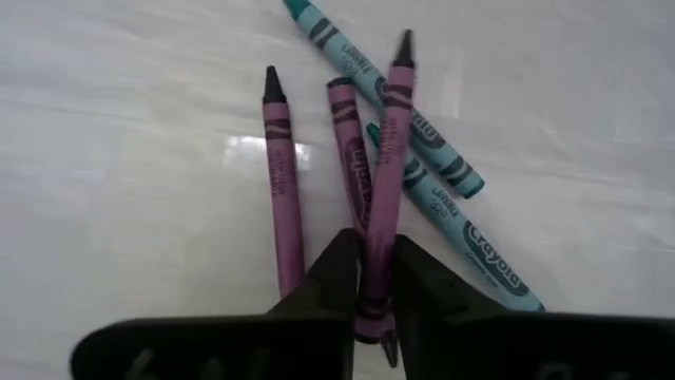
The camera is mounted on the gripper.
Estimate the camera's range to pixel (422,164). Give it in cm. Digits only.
11
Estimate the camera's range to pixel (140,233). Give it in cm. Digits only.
11
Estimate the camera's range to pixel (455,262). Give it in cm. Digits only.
11
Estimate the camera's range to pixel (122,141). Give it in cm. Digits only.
11
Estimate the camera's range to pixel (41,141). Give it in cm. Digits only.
11
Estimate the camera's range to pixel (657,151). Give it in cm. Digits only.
12
